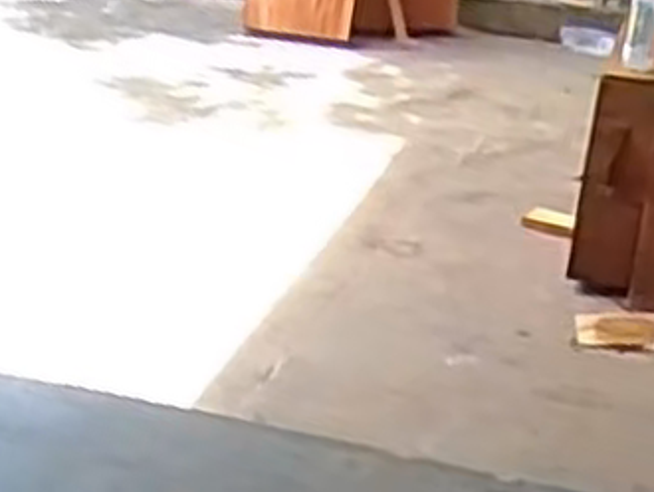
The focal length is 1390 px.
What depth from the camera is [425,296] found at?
295.3 cm

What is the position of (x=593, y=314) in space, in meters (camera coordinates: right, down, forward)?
(0.554, 0.143, 2.924)

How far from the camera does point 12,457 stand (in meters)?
1.800

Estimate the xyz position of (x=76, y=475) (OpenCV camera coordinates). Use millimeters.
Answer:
(-330, 300, 1806)

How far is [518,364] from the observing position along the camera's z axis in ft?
8.974

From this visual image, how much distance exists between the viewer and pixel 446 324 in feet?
9.310

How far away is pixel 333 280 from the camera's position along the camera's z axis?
299.3cm

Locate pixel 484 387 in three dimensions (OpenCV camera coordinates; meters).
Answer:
(0.300, 0.270, 2.660)

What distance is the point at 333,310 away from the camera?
2873 millimetres

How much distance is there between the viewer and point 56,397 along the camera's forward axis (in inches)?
73.68

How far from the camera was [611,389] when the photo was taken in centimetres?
267.5

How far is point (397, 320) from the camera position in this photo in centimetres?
284.2
